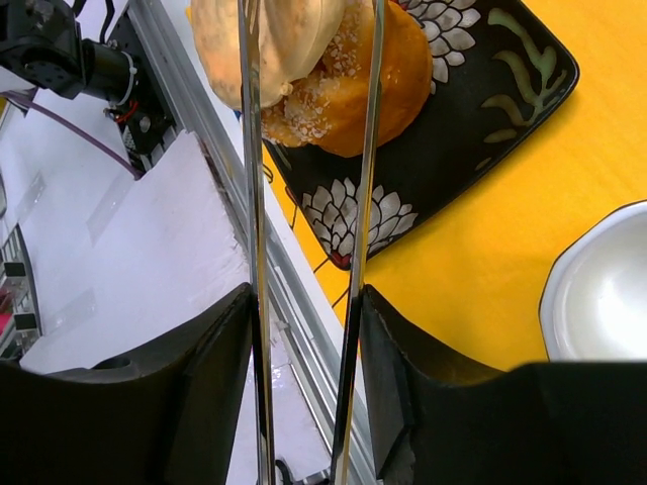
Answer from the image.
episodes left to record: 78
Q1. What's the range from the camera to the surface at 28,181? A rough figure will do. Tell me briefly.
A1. Looks like 737 millimetres.

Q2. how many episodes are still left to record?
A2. 78 episodes

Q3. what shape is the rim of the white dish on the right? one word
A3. Round

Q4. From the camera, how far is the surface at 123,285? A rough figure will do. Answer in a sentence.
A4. The depth is 520 millimetres.

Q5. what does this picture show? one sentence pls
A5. A wrist camera view looking past two gripper fingers at bread-like items on a dark floral plate, with a white dish nearby on a yellow surface.

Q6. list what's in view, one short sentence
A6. A black flower-patterned plate with bread-like items, a white dish, a yellow surface, a metal rail, some robot hardware and the gripper.

